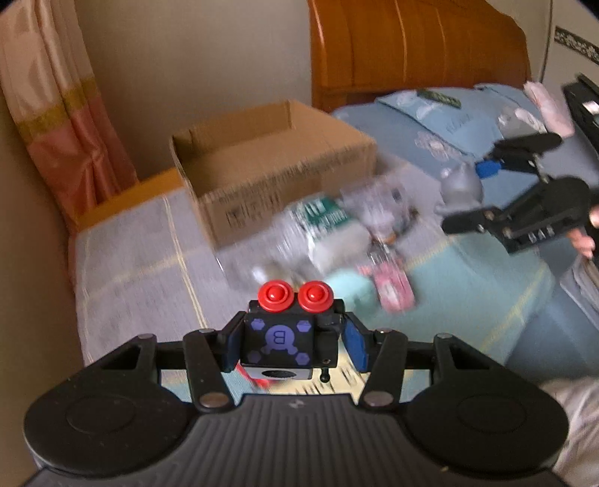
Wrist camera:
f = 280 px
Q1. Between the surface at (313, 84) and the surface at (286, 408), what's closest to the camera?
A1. The surface at (286, 408)

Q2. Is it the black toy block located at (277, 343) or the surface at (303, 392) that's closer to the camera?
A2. The black toy block located at (277, 343)

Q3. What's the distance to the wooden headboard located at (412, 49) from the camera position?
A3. 80.0 cm

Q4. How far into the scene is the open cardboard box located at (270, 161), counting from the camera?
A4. 43.2 cm

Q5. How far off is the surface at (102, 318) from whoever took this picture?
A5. 25.6 cm

